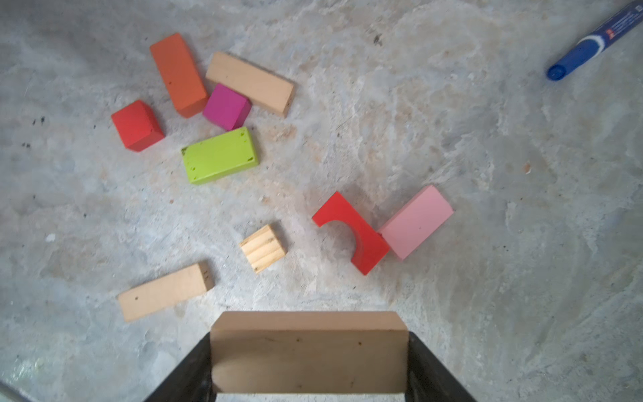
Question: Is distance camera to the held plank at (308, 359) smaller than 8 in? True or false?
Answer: True

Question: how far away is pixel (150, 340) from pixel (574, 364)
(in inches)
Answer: 15.3

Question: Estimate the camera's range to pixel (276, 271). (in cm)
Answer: 20.7

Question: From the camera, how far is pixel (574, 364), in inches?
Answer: 8.0

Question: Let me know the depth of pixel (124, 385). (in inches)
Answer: 8.2

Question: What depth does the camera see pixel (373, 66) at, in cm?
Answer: 21.0

